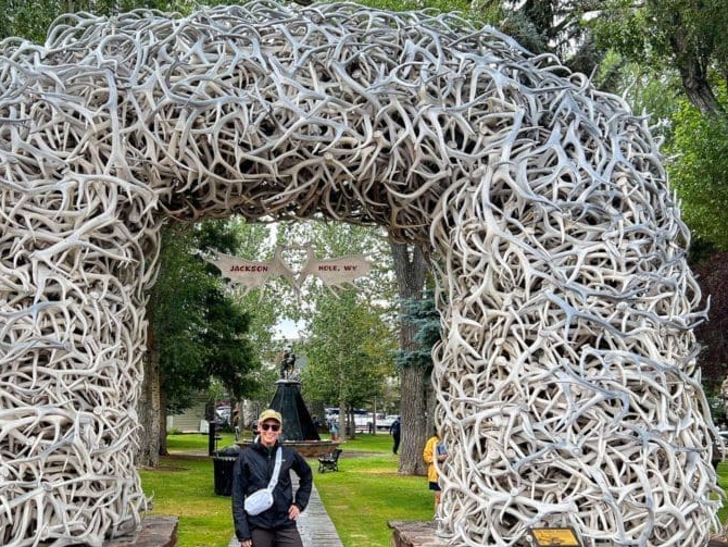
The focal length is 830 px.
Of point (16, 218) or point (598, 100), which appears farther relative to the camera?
point (598, 100)

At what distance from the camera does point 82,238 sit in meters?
5.15

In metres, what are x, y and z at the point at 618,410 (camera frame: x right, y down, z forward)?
(1.53, 0.83, 5.13)

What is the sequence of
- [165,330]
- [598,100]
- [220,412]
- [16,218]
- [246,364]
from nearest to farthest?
1. [16,218]
2. [598,100]
3. [165,330]
4. [246,364]
5. [220,412]

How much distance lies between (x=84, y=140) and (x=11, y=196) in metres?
0.59

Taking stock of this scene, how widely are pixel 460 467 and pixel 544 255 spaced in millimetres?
1514

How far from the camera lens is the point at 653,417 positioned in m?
5.27

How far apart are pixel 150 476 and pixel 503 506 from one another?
13.8 meters

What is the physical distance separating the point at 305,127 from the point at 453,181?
41.8 inches

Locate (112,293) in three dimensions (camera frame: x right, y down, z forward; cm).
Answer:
(-167, 13, 537)

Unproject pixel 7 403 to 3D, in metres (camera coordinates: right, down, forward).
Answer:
(-2.13, 0.78, 4.78)

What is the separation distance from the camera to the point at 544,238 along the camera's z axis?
5.42 m

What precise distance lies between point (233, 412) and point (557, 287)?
36371mm

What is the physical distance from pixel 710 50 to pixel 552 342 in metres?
7.07

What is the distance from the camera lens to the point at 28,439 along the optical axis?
471 centimetres

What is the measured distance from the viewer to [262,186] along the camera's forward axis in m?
5.87

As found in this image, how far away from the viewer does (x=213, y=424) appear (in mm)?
22102

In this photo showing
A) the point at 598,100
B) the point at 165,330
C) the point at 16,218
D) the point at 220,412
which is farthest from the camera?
the point at 220,412

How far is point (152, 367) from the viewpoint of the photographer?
19.9 metres

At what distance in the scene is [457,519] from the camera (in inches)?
218

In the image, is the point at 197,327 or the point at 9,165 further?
the point at 197,327

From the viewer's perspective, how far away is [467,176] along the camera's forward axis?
5608mm

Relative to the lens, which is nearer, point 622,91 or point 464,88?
point 464,88
